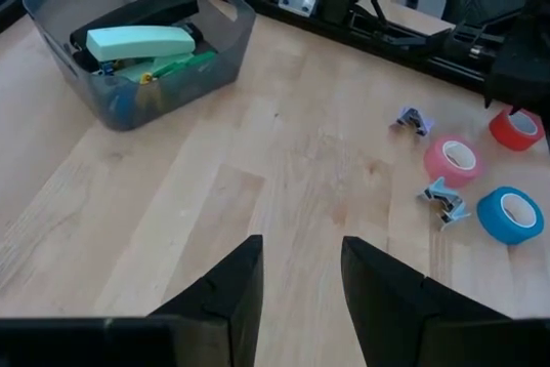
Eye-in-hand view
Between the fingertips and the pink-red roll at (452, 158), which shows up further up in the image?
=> the pink-red roll at (452, 158)
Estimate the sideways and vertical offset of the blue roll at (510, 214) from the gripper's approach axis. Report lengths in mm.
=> right 256 mm, then down 97 mm
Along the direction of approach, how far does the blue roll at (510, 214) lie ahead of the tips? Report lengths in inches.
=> 9.3 in
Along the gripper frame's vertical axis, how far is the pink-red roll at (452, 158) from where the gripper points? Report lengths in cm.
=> down 4.6 cm
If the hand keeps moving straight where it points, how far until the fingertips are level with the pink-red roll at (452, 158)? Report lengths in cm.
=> 28.9 cm
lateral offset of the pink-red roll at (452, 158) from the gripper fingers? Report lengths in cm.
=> right 20.8 cm
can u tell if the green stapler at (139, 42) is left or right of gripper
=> left
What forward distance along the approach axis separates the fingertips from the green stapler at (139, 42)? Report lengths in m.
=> 0.275 m
